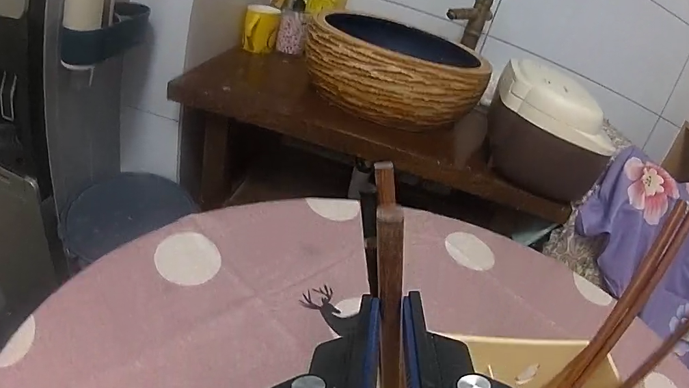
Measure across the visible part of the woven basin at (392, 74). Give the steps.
Actual size ≈ 34.1 cm
Opposite edges: (306, 45), (477, 102)
Apparent size = √((477 - 306)² + (102 - 45)²) = 180 px
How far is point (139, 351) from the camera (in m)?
0.278
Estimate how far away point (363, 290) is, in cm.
41.8
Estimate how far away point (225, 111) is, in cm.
70.2
